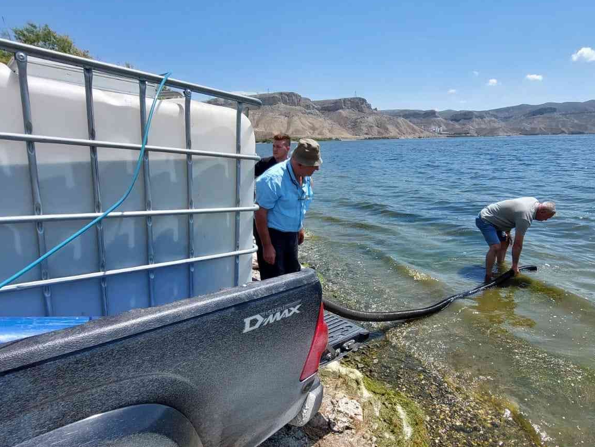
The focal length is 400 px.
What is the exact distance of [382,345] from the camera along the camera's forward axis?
4.91m

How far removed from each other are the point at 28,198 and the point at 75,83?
71 cm

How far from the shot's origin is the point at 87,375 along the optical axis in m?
1.35

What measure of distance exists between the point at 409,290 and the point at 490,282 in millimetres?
1563

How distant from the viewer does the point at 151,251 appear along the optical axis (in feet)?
9.16

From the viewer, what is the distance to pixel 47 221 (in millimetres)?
2396

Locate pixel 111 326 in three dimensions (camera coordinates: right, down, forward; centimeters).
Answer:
(-62, 35, 141)

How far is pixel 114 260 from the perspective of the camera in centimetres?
268

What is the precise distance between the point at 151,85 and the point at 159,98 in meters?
0.08

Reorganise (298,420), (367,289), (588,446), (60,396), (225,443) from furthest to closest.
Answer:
(367,289) > (588,446) > (298,420) > (225,443) > (60,396)

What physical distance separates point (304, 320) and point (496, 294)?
5.81 metres

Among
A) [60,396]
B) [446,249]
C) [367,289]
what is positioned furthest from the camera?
[446,249]

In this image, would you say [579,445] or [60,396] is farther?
[579,445]

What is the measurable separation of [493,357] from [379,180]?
20853 millimetres

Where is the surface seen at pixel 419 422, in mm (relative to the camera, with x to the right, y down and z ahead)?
(1086, 1774, 3380)

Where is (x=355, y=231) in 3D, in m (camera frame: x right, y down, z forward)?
(1.78, 0.25, 11.94)

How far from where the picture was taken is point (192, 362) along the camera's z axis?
5.32 ft

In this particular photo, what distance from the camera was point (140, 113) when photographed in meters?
2.61

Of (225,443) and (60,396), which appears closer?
(60,396)

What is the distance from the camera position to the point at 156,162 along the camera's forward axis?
8.98ft

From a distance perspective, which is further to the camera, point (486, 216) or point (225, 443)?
point (486, 216)

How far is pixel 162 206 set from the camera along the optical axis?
2.81 m

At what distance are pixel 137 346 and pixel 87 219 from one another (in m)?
1.30
